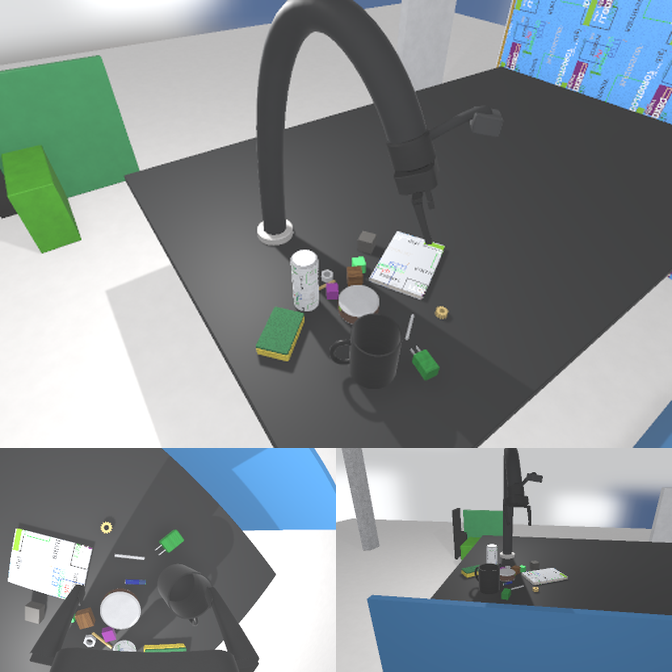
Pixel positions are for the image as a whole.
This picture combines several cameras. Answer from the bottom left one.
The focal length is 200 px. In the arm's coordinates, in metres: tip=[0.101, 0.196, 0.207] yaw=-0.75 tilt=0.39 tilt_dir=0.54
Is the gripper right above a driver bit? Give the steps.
Driver bit: pixel (129, 556)
Where the gripper would land: (130, 556)
Gap right in the image ~ -0.003 m
Gap up in the image ~ 0.000 m
Image right, in the arm's axes = (cos(yaw), sin(yaw)) = (cos(-0.75), sin(-0.75)) = (0.732, -0.682)
Image up, in the arm's axes = (-sin(yaw), cos(yaw)) = (0.682, 0.732)
Move = gap right * image right + gap up * image up = -0.003 * (0.732, -0.682) + 0.000 * (0.682, 0.732) = (-0.002, 0.002) m
Target = tip + move = (0.101, 0.196) + (-0.002, 0.002) = (0.099, 0.198) m
Distance to move = sqrt((-0.002)**2 + 0.002**2) = 0.003 m
Lined up (within 0.02 m)? 0.003 < 0.02, so yes
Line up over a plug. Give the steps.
Plug: pixel (170, 541)
Where the gripper would land: (130, 556)
Gap right in the image ~ 0.080 m
Gap up in the image ~ 0.035 m
Image right, in the arm's axes = (cos(yaw), sin(yaw)) = (cos(-0.75), sin(-0.75)) = (0.732, -0.682)
Image up, in the arm's axes = (-sin(yaw), cos(yaw)) = (0.682, 0.732)
Move = gap right * image right + gap up * image up = 0.080 * (0.732, -0.682) + 0.035 * (0.682, 0.732) = (0.082, -0.029) m
Target = tip + move = (0.101, 0.196) + (0.082, -0.029) = (0.183, 0.167) m
Distance to move = sqrt(0.082**2 + (-0.029)**2) = 0.087 m
Already lined up (within 0.02 m)? 0.087 >= 0.02, so no
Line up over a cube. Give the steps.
Cube: pixel (109, 634)
Where the gripper would land: (130, 556)
Gap right in the image ~ -0.046 m
Gap up in the image ~ -0.169 m
Image right, in the arm's axes = (cos(yaw), sin(yaw)) = (cos(-0.75), sin(-0.75)) = (0.732, -0.682)
Image up, in the arm's axes = (-sin(yaw), cos(yaw)) = (0.682, 0.732)
Move = gap right * image right + gap up * image up = -0.046 * (0.732, -0.682) + (-0.169) * (0.682, 0.732) = (-0.149, -0.092) m
Target = tip + move = (0.101, 0.196) + (-0.149, -0.092) = (-0.048, 0.104) m
Distance to move = sqrt((-0.149)**2 + (-0.092)**2) = 0.175 m
Already lined up (within 0.02 m)? 0.175 >= 0.02, so no
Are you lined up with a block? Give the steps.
Block: pixel (85, 618)
Where the gripper would land: (130, 556)
Gap right in the image ~ -0.096 m
Gap up in the image ~ -0.128 m
Image right, in the arm's axes = (cos(yaw), sin(yaw)) = (cos(-0.75), sin(-0.75)) = (0.732, -0.682)
Image up, in the arm's axes = (-sin(yaw), cos(yaw)) = (0.682, 0.732)
Move = gap right * image right + gap up * image up = -0.096 * (0.732, -0.682) + (-0.128) * (0.682, 0.732) = (-0.158, -0.028) m
Target = tip + move = (0.101, 0.196) + (-0.158, -0.028) = (-0.057, 0.168) m
Distance to move = sqrt((-0.158)**2 + (-0.028)**2) = 0.160 m
Lined up (within 0.02 m)? 0.160 >= 0.02, so no
